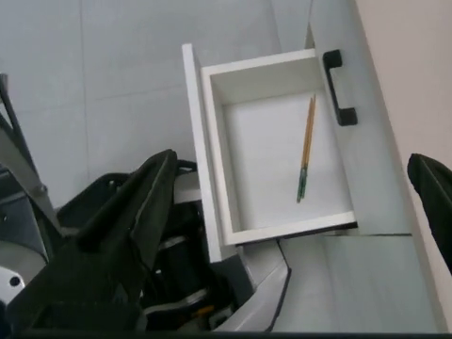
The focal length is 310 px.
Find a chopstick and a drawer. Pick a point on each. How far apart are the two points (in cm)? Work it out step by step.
Chopstick: pixel (312, 103), depth ≈ 69.7 cm
Drawer: pixel (249, 94), depth ≈ 64.3 cm
Difference in the image plane ≈ 13.9 cm
Depth difference = 69.7 − 64.3 = 5.4 cm
Total distance = √(difference in the image plane² + depth difference²) = √(13.9² + 5.4²) = 14.9 cm
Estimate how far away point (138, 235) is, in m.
0.088
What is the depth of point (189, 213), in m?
0.857
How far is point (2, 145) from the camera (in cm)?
28.1
